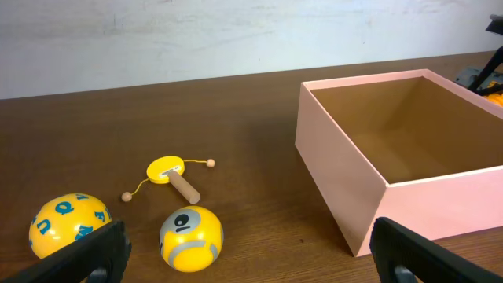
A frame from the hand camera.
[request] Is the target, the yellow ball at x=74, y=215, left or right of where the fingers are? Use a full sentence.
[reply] To reach the yellow ball at x=74, y=215, the hand has to go left.
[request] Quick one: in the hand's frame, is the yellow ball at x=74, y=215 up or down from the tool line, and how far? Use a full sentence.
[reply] The TCP, moving up or down in the end effector's frame to center on the yellow ball at x=74, y=215, needs to go 3.3 inches down.
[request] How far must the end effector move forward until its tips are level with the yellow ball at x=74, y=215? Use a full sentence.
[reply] In the gripper's forward direction, the gap from the tips to the yellow ball at x=74, y=215 measures 4.0 inches.
